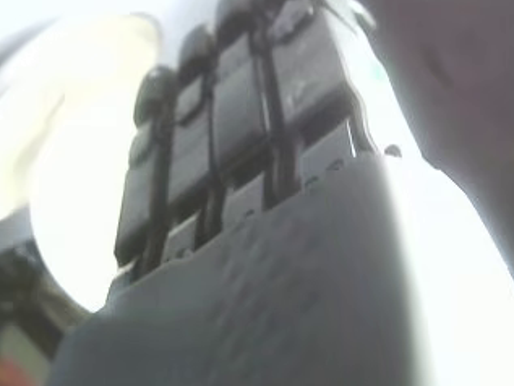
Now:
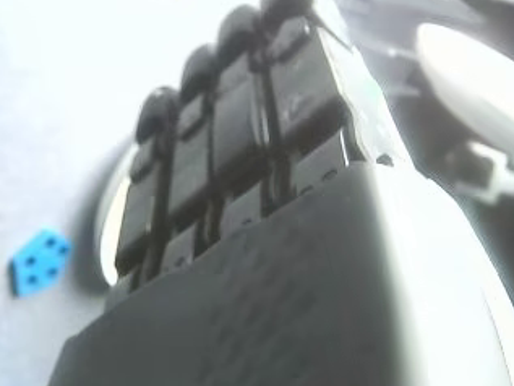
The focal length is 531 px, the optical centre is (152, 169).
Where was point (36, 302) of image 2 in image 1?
out of view
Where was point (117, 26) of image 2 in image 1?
out of view
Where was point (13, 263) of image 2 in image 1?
out of view
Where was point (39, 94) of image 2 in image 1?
out of view
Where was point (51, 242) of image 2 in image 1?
out of view
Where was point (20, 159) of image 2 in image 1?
out of view
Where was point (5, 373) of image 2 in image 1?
out of view
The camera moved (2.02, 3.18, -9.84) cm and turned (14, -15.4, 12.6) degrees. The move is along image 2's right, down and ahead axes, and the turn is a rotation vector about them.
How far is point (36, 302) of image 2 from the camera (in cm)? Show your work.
Match in image 1: out of view, so can't triangulate
Estimated depth ≈ 40.4 cm
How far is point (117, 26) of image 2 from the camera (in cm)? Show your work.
Match in image 1: out of view, so can't triangulate
Estimated depth ≈ 34.3 cm
